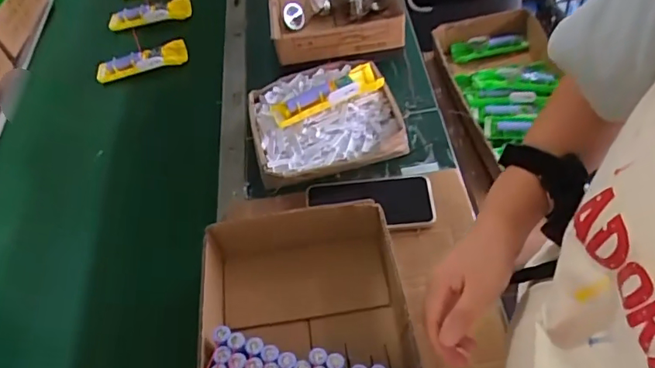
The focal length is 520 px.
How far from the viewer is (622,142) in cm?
26.9

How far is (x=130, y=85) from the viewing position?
977mm

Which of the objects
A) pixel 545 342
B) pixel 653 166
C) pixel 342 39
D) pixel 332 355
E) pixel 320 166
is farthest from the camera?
pixel 342 39

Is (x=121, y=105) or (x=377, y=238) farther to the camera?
(x=121, y=105)

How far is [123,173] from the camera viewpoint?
115.7 cm

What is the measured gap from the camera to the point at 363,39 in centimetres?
80.4

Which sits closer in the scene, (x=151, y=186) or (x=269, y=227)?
(x=269, y=227)

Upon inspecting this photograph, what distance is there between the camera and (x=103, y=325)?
1.267m

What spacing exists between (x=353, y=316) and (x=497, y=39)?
761 mm

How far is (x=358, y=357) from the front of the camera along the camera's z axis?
1.890 ft

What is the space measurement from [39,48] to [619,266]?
114.7 cm

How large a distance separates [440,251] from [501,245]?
219 millimetres

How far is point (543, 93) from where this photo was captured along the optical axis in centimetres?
95.9

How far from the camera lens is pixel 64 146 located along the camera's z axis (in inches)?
41.31

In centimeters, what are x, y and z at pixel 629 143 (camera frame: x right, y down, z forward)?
(15.1, -2.0, 25.9)

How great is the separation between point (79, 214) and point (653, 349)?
1.155 meters

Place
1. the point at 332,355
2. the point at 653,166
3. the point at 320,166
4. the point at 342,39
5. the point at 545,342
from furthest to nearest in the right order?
1. the point at 342,39
2. the point at 320,166
3. the point at 332,355
4. the point at 545,342
5. the point at 653,166

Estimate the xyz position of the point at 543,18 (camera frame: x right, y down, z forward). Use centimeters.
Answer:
(44.2, -33.9, 106.1)

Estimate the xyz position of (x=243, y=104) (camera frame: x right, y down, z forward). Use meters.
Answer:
(-0.136, -0.128, 0.833)

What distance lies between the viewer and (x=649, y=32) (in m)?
0.296

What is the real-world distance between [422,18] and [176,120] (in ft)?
2.129

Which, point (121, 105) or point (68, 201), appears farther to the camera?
point (68, 201)

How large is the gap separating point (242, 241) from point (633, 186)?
45.9 centimetres
